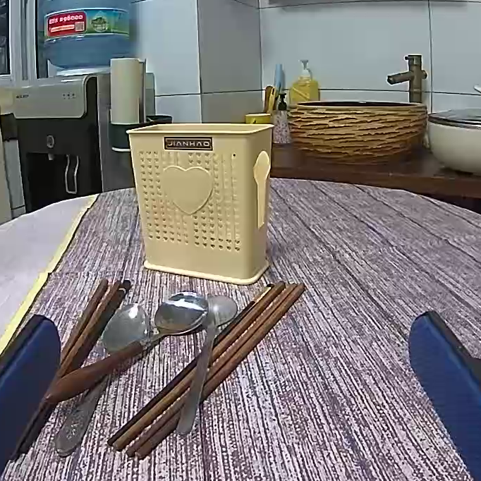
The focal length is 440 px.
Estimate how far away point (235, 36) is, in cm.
131.5
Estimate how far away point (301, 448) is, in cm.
21.4
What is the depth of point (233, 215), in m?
0.42
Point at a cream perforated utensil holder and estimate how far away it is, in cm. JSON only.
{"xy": [201, 178], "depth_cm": 41.8}
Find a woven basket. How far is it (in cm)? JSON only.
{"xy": [338, 130], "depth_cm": 98.8}
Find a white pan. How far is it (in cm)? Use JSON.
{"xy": [479, 142], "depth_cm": 80.7}
